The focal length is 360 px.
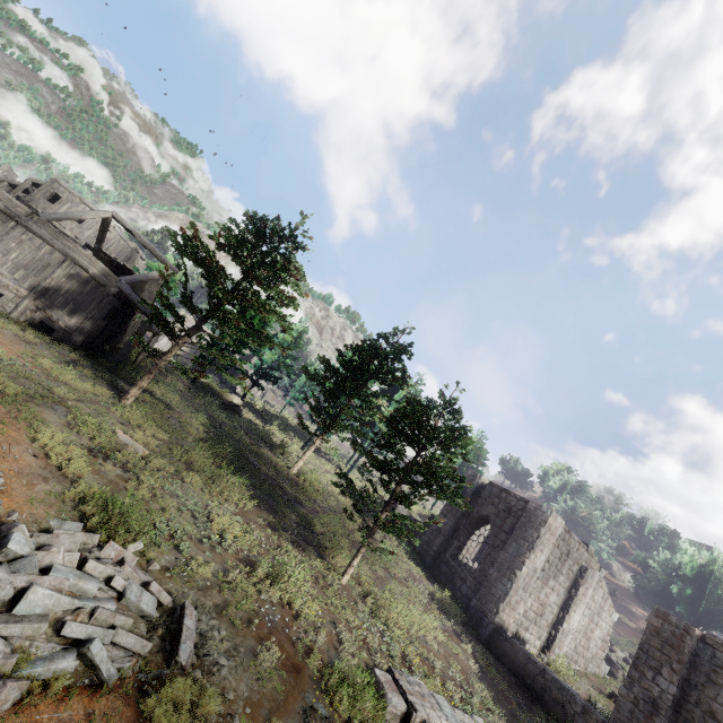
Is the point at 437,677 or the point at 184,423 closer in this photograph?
the point at 437,677

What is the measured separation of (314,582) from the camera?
11.1 metres

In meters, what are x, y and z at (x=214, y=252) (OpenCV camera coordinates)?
(-5.45, -4.03, 13.36)

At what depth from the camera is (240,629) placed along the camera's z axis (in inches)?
288

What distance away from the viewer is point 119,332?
22.1m

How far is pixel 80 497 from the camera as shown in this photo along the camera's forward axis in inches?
314

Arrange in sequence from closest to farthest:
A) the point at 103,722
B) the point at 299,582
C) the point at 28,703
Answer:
the point at 28,703 < the point at 103,722 < the point at 299,582

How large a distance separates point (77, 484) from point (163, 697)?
16.8 ft

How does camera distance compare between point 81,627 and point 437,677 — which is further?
point 437,677

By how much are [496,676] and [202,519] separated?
12915 mm

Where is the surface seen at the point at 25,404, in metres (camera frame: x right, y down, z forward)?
(-8.63, 1.12, 9.28)

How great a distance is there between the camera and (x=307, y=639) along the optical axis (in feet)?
26.7

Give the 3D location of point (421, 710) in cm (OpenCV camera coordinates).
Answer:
(134, 771, 800)

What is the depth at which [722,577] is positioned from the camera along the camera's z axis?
40.1 meters

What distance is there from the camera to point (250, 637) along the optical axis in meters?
7.27

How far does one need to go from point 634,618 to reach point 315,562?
2458 inches

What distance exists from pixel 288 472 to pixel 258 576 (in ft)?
40.0

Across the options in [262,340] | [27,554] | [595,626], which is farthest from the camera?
[595,626]

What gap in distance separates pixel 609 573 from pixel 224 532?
89637mm

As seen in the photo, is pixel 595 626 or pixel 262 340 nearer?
pixel 262 340

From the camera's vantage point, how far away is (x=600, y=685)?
2041cm

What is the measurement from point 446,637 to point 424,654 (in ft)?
7.71

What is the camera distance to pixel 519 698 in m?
13.5
